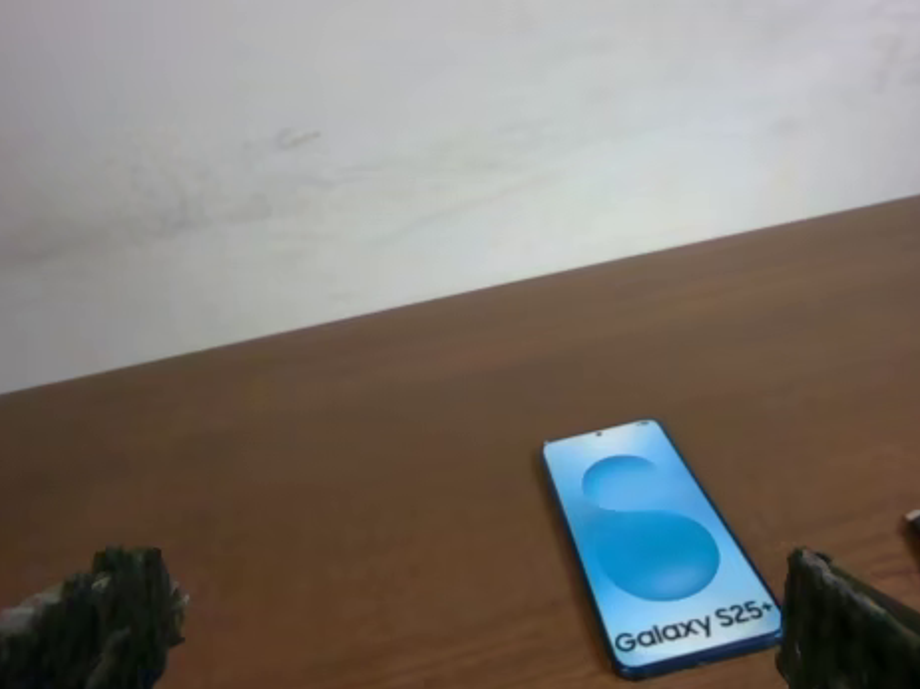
For alignment with the phone, what lateral step should the arm take?
A. left 3.4 inches B. right 3.4 inches
B.
Say the depth of the phone.
A. 11.4 inches B. 22.4 inches
A.
